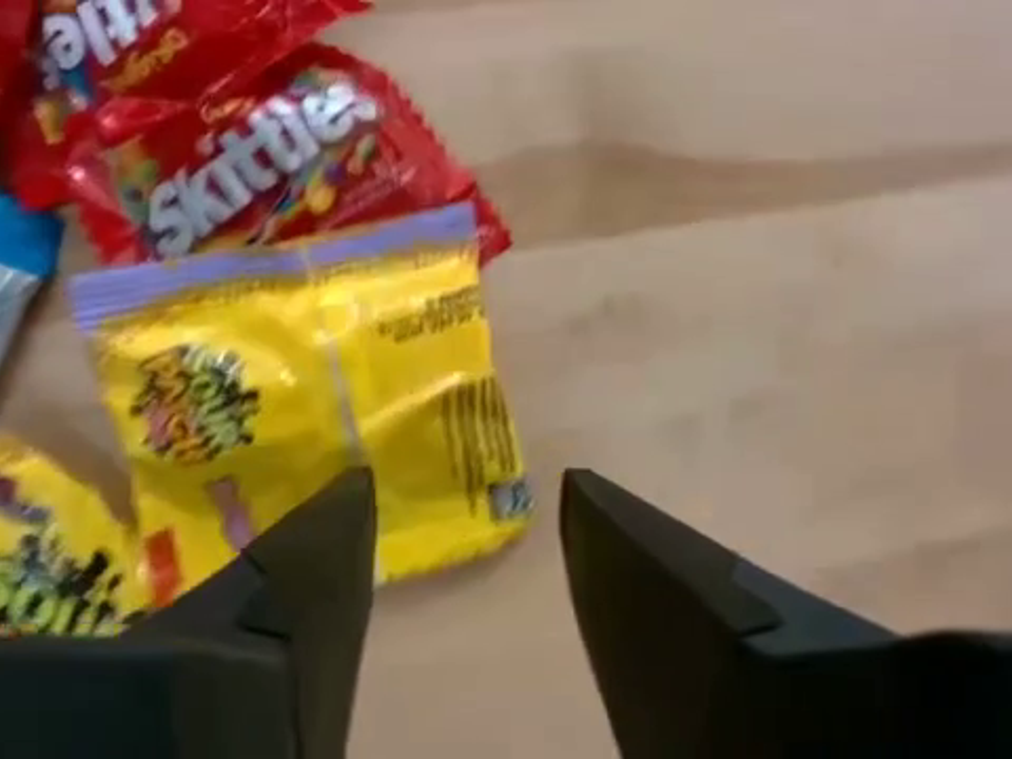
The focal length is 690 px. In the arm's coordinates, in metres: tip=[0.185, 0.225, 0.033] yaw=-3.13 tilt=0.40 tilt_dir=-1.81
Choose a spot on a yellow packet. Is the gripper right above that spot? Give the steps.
Yellow packet: at (298, 401)
Spot straight below the gripper: (447, 482)
Error right in the image ≈ -0.030 m
Error up in the image ≈ 0.016 m
Image right, in the arm's axes = (cos(yaw), sin(yaw)) = (cos(-3.13), sin(-3.13)) = (-1.000, -0.012)
Image up, in the arm's axes = (-sin(yaw), cos(yaw)) = (0.012, -1.000)
Move = error right * image right + error up * image up = -0.030 * (-1.000, -0.012) + 0.016 * (0.012, -1.000) = (0.030, -0.016) m
Goal = tip + move = (0.185, 0.225) + (0.030, -0.016) = (0.215, 0.209) m
Distance to move = sqrt(0.030^2 + (-0.016)^2) = 0.034 m
Lined up (within 0.02 m)? 0.034 >= 0.02, so no
